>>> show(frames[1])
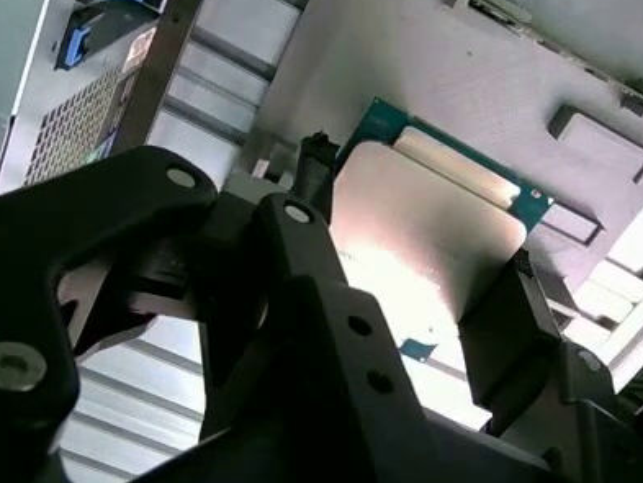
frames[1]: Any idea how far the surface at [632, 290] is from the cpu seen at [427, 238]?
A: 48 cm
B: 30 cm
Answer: B
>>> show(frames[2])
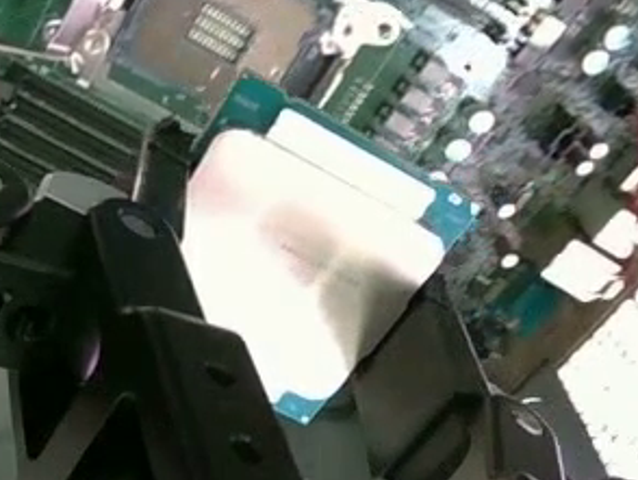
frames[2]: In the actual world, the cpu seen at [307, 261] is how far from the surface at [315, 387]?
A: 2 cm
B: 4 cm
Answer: A
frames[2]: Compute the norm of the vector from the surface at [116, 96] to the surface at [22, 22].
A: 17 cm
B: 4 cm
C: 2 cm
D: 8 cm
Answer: B
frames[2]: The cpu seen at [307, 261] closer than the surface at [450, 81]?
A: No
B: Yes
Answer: B
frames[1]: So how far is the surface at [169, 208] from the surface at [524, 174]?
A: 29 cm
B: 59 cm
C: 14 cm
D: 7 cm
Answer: A
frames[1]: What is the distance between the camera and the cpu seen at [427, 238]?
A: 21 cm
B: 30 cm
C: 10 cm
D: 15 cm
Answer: D
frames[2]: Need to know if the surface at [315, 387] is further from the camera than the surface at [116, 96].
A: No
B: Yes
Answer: A
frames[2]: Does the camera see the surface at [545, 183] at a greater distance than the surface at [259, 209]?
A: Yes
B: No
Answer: A
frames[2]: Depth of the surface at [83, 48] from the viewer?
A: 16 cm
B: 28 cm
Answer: B
